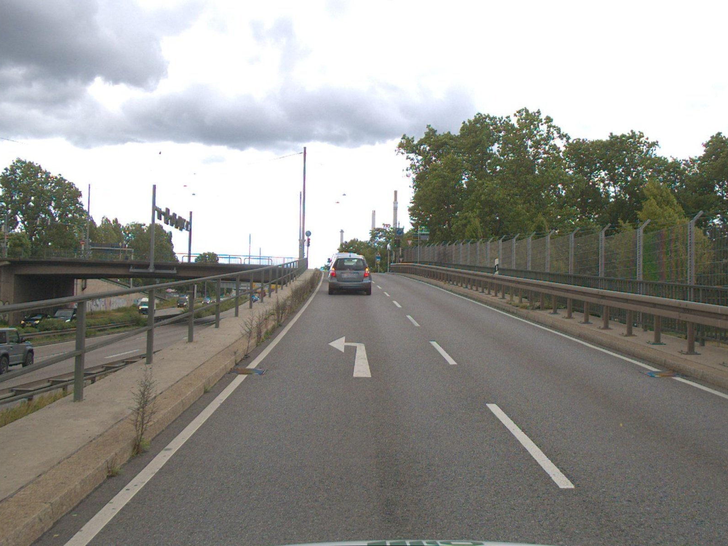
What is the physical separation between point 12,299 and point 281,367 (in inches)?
3018

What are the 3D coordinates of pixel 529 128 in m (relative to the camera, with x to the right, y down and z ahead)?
(13.53, -11.23, 59.65)

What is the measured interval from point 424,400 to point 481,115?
60.9 metres

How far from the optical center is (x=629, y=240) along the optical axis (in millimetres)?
17200

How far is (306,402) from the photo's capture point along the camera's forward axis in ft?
27.3

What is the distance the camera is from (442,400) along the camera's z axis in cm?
853

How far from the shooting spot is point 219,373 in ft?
30.8

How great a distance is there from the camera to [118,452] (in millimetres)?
5590

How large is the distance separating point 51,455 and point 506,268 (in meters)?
25.8

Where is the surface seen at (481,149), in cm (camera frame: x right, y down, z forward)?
(998, -1002, 6191)

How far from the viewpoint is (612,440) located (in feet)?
21.8

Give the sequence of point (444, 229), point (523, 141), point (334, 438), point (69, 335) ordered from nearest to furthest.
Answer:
1. point (334, 438)
2. point (69, 335)
3. point (444, 229)
4. point (523, 141)

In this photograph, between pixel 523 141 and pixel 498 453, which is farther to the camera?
pixel 523 141

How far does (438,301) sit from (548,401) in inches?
723

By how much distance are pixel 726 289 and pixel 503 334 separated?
16.5 ft

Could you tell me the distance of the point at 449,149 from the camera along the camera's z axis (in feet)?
207

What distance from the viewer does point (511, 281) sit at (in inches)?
978

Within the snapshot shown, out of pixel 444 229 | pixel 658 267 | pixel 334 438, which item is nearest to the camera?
pixel 334 438

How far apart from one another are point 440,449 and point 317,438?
44.0 inches

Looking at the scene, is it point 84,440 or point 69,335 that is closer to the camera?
point 84,440

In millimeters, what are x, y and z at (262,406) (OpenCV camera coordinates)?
(-1099, 1392, 8047)

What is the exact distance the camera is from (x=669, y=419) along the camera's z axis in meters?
7.48

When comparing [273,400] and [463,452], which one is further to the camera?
[273,400]
